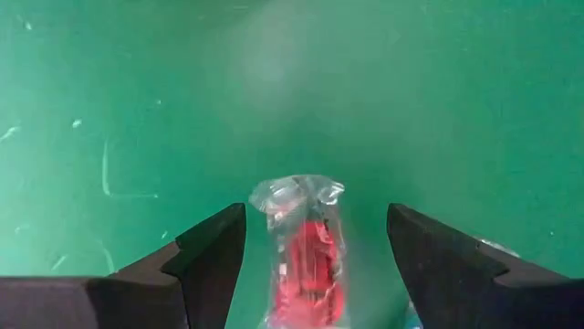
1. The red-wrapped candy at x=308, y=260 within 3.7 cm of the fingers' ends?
Yes
